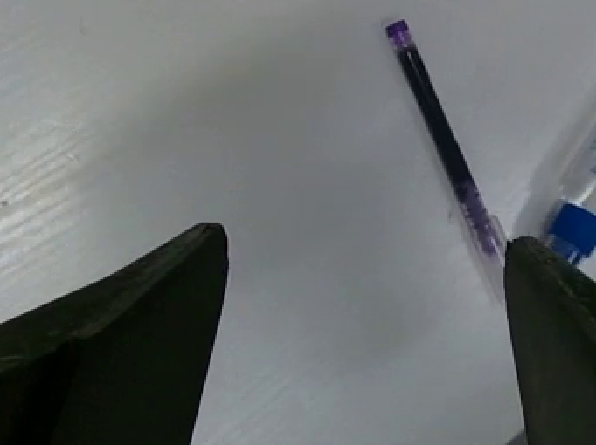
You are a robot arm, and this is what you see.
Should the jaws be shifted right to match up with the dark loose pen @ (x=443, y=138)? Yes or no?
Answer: yes
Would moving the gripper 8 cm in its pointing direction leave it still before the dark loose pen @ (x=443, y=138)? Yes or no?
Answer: yes
